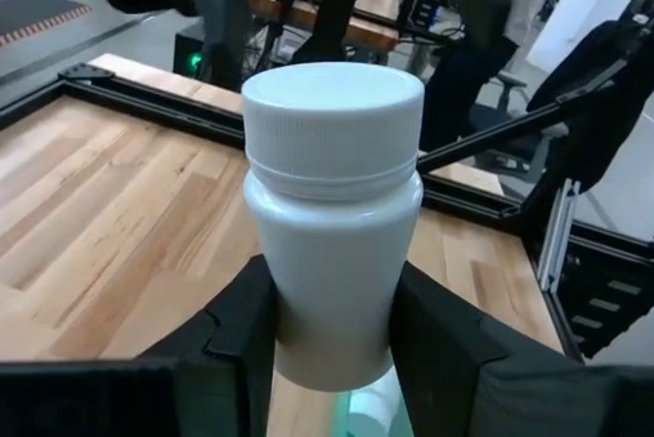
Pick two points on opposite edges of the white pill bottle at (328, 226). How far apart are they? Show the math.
Physical span ≈ 3.1 cm
Edges: (256, 226), (415, 226)
Span in the image = 415 - 256 = 159 px
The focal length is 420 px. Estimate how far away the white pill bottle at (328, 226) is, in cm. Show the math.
Depth = focal length * physical span / span in the image = 420 * 3.1 / 159 = 8.2 cm
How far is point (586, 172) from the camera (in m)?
0.565
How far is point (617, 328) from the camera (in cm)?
67.8
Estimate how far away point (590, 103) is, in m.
0.516
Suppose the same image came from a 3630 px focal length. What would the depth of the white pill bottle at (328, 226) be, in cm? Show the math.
Depth = focal length * physical span / span in the image = 3630 * 3.1 / 159 = 70.8 cm
